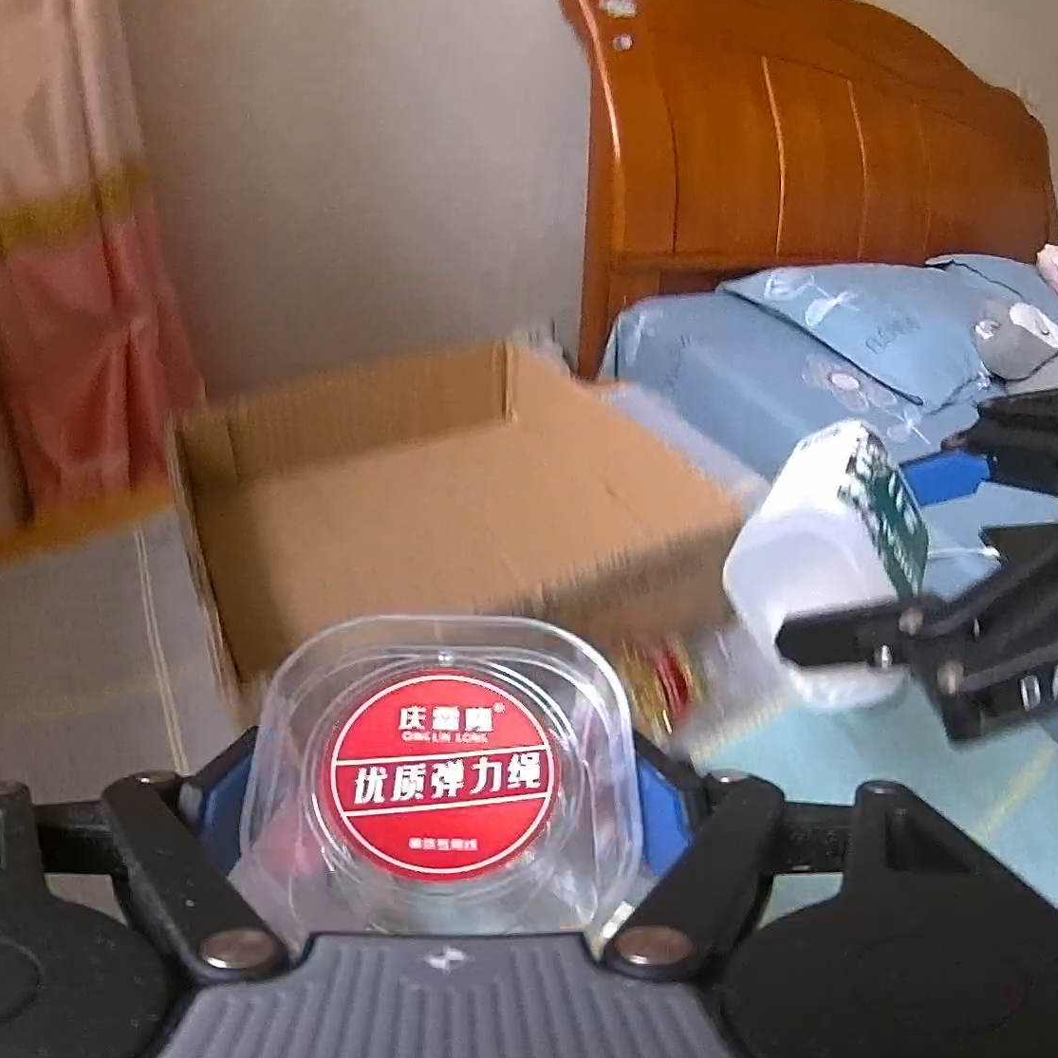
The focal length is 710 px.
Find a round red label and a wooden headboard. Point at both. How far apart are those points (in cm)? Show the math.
Round red label: pixel (440, 776), depth ≈ 11.8 cm
Wooden headboard: pixel (762, 125), depth ≈ 96.2 cm
Gap across the image ≈ 98.3 cm
Depth gap = 96.2 - 11.8 = 84.4 cm
Straight-line distance = sqrt(gap across the image^2 + depth gap^2) = sqrt(98.3^2 + 84.4^2) = 129.6 cm
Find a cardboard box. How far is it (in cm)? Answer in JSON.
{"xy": [451, 481], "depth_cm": 45.5}
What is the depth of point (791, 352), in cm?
91.8
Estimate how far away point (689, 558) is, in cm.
30.7
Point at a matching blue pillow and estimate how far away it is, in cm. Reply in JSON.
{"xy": [899, 323], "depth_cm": 86.3}
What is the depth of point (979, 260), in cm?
112.1
